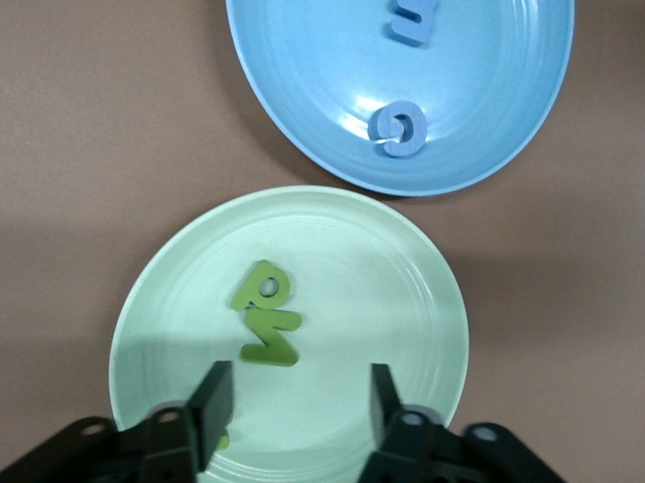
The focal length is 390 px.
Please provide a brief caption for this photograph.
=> Gripper above plates holding colored foam-like characters
Give me the depth of pixel x=456, y=250. Answer in cm. Roughly is fine.
=> 26 centimetres
Which is closer: pixel x=467, y=424, pixel x=175, y=160?
=> pixel x=175, y=160
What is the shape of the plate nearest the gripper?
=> The plate is round.
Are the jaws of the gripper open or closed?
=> Open
Let me check the distance from pixel x=68, y=39 to the green plate seen at x=423, y=302. Answer in cm. Roughly is fine.
=> 24 centimetres
